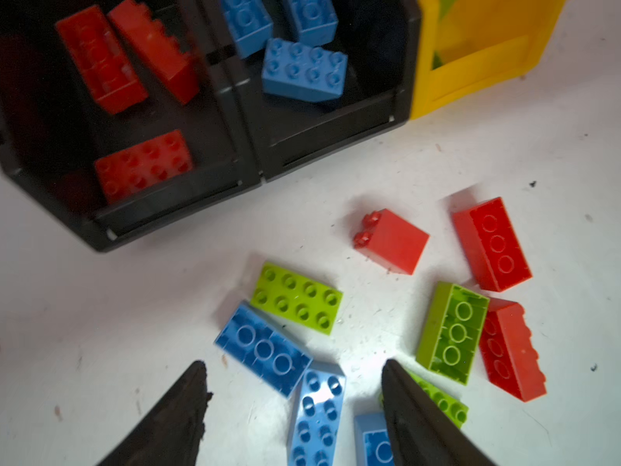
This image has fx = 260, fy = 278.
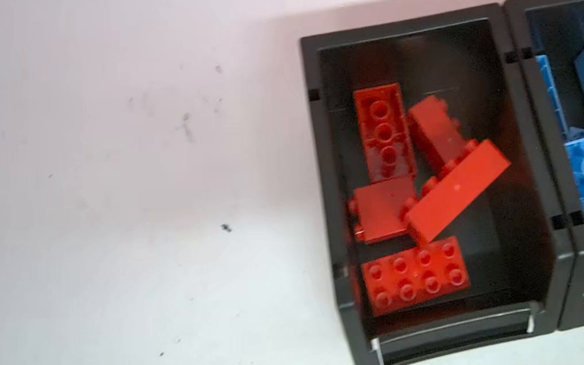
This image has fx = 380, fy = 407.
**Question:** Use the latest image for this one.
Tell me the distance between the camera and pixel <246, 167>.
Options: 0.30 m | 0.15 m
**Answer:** 0.30 m

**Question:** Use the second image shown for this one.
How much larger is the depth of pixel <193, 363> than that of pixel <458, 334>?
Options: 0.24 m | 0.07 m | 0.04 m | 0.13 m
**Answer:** 0.07 m

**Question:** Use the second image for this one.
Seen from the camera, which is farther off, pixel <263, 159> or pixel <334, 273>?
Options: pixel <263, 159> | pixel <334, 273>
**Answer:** pixel <263, 159>

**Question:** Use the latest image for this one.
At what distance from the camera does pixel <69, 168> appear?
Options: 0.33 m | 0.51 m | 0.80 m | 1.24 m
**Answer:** 0.33 m

